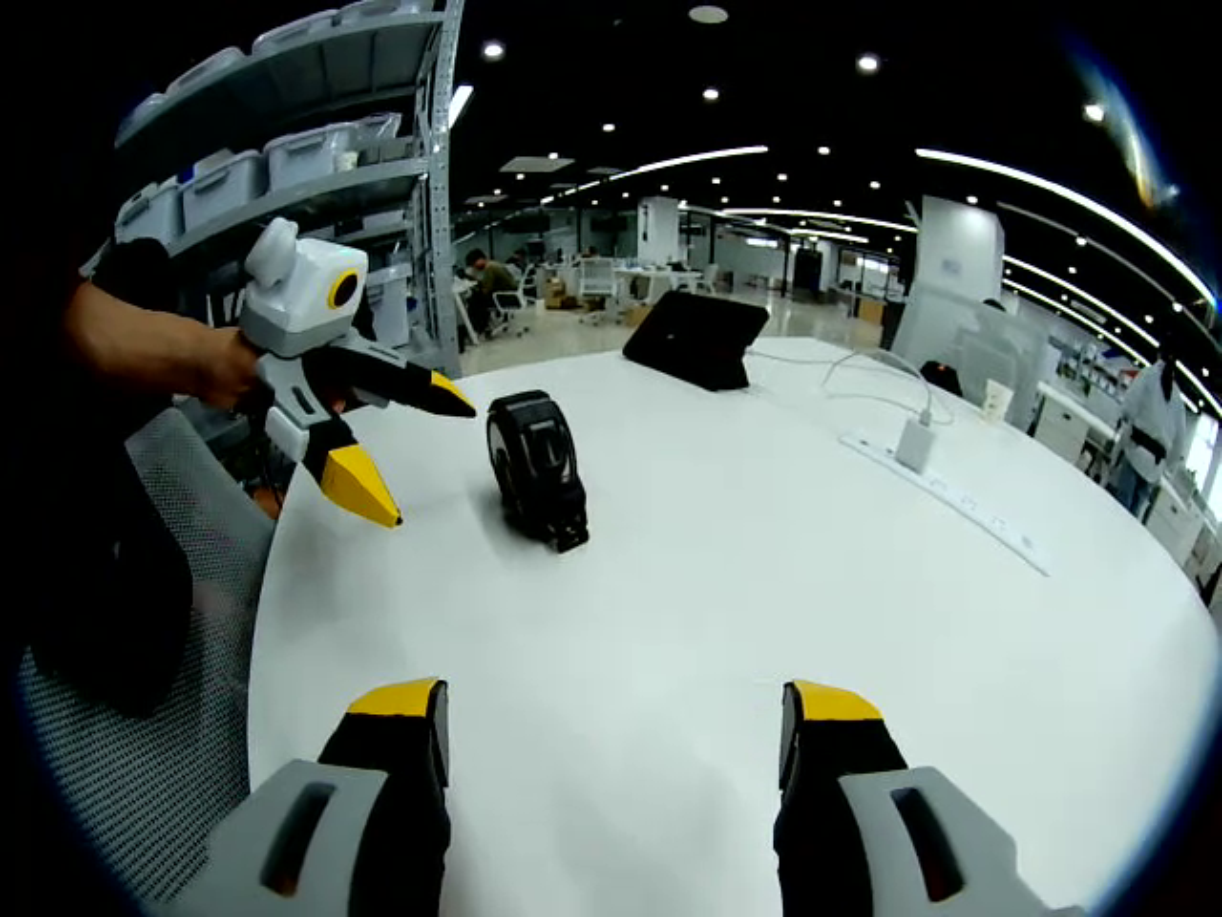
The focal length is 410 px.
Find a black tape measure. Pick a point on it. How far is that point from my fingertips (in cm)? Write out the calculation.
Where the fingertips would meet: at (627, 670), depth ≈ 12.5 cm
Black tape measure: at (531, 453), depth ≈ 24.9 cm
Ahead = object depth − fingertip depth = 24.9 − 12.5 = 12.4 cm
Right of the fingertips ≈ -5.7 cm
Down from the fingertips ≈ -8.2 cm
Straight-line distance = √(ahead² + right² + down²) = √(12.4² + (-5.7)² + (-8.2)²) = 15.9 cm
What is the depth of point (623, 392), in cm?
52.1
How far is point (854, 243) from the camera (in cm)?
435.9
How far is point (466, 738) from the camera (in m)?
0.150
